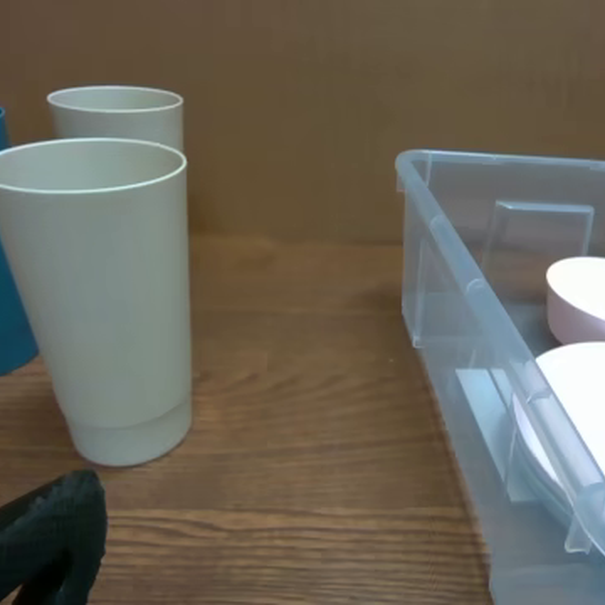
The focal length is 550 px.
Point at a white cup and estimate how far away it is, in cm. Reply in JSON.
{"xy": [84, 194], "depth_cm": 22.2}
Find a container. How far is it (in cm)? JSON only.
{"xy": [506, 212], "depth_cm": 46.9}
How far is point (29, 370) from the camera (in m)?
0.375
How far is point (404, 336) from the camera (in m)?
0.454
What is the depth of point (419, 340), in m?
0.425
